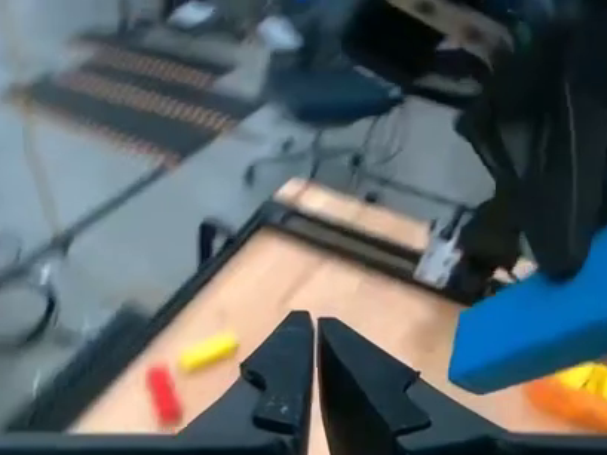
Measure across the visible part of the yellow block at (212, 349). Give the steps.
True size ~ 8.2 cm
Edge pixels: (179, 364), (237, 339)
Apparent size = sqrt((237 - 179)**2 + (364 - 339)**2) = 63 px
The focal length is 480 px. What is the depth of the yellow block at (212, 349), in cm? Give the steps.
Distance = focal length * true size / apparent size = 480 * 8.2 / 63 = 62.5 cm
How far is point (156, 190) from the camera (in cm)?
239.9
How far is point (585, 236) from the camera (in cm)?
12.7
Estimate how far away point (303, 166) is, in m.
2.554
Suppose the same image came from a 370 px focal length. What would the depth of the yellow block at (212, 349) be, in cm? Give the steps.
Distance = focal length * true size / apparent size = 370 * 8.2 / 63 = 48.2 cm
